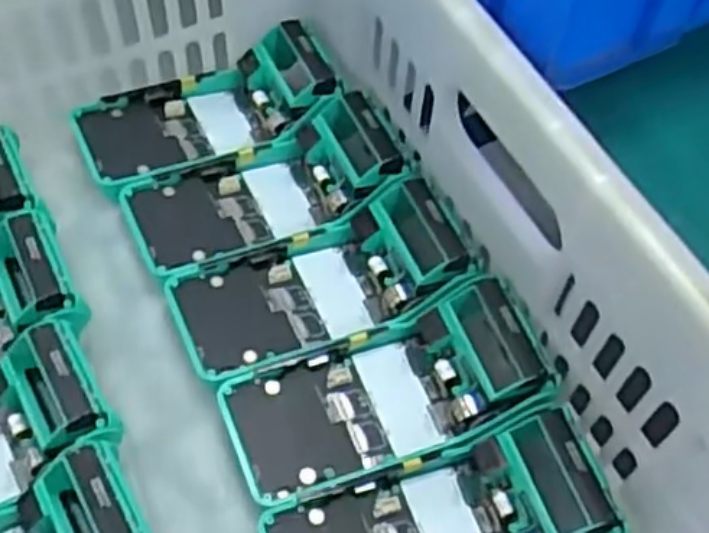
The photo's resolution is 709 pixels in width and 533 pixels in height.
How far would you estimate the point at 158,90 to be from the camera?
1.936 feet

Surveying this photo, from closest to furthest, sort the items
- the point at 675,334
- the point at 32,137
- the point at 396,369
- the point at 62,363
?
the point at 675,334, the point at 62,363, the point at 396,369, the point at 32,137

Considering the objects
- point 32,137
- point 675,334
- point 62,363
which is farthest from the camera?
point 32,137

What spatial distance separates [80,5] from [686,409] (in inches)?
15.57

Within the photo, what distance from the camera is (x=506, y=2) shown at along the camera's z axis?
0.492 meters

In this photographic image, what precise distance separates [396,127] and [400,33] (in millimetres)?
67

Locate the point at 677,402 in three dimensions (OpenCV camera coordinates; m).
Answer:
(0.140, 0.059, 0.382)

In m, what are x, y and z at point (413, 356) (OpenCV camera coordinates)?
(0.034, 0.052, 0.508)

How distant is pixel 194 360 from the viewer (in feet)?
1.556

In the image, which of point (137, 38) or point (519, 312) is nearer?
point (519, 312)

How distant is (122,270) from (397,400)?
18.5 centimetres

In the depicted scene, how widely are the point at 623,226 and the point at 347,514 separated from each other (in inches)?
7.81

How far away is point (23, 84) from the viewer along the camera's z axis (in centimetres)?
53.6

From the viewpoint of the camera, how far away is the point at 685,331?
36.1cm

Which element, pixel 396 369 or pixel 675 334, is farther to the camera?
pixel 396 369

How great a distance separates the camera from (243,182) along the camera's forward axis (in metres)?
0.563

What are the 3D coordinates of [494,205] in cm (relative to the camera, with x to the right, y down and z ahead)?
(7.5, -3.2, 47.2)

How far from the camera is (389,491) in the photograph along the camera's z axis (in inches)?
18.04

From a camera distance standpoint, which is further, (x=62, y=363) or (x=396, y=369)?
(x=396, y=369)

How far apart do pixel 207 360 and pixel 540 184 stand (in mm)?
199

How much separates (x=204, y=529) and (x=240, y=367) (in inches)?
3.41

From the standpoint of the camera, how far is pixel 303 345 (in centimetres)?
49.6

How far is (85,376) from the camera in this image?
1.473 ft
